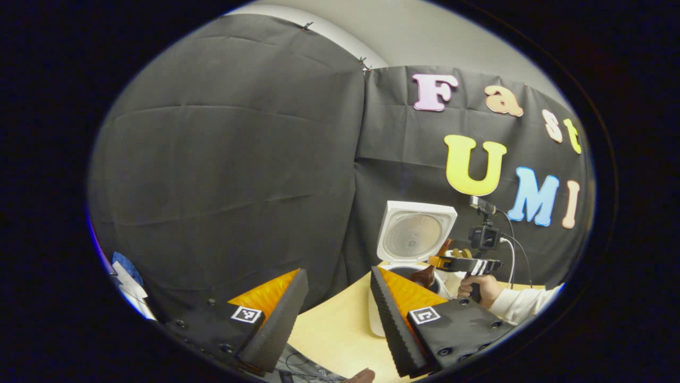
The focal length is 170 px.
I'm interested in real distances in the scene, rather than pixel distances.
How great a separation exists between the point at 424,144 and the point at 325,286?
49.27 inches

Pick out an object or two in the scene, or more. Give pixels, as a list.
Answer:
- plain pale wall (441, 37)

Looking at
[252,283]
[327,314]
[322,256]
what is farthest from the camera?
[322,256]

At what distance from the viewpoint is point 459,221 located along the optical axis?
0.74 metres

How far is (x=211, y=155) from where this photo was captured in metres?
0.43

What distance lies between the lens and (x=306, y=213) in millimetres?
838

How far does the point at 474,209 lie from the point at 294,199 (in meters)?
0.92

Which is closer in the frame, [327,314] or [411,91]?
[327,314]

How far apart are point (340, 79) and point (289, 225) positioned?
1.01 meters

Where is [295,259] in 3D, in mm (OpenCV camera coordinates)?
(-244, 391, 822)

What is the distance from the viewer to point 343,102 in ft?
2.95

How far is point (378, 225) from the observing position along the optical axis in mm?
1010

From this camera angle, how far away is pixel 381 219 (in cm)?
100.2

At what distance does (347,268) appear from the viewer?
121.1 centimetres

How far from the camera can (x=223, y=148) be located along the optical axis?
0.46 metres

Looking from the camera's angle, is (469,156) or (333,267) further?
(333,267)

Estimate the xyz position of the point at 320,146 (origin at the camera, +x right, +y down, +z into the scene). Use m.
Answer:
(-0.103, -0.286, 0.829)

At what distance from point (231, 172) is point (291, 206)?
0.34 metres
